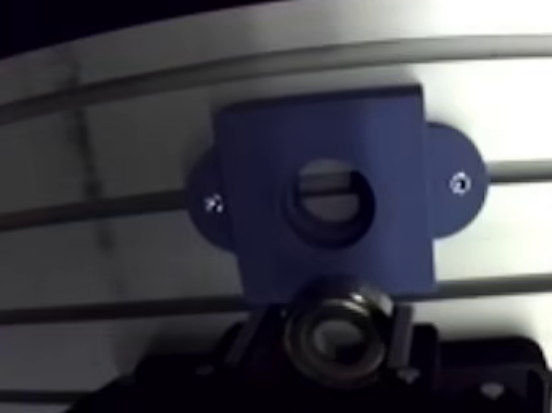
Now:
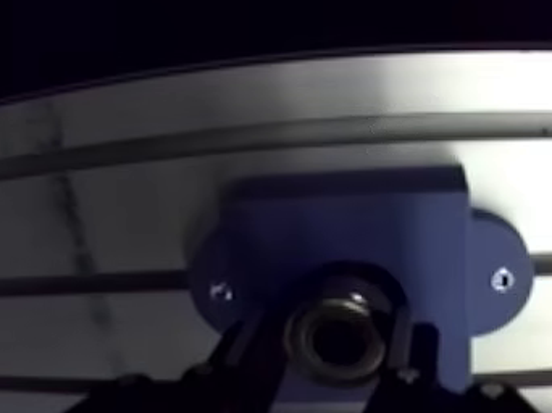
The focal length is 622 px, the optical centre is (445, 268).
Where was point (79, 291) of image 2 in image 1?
[87, 218]
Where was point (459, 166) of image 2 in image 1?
[418, 85]
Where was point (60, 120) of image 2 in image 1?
[76, 61]
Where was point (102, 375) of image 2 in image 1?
[105, 298]
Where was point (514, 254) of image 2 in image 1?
[470, 160]
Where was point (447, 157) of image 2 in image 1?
[407, 77]
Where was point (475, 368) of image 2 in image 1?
[439, 274]
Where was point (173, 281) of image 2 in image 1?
[173, 201]
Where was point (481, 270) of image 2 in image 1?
[439, 173]
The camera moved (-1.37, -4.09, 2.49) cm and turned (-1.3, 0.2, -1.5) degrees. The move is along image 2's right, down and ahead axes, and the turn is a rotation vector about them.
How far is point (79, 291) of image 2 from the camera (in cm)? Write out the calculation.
In image 1: (87, 218)
Lens distortion: too large to triangulate
Estimated depth ≈ 21.5 cm
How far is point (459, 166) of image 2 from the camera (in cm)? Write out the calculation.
In image 1: (418, 85)
Lens distortion: too large to triangulate
Estimated depth ≈ 19.5 cm
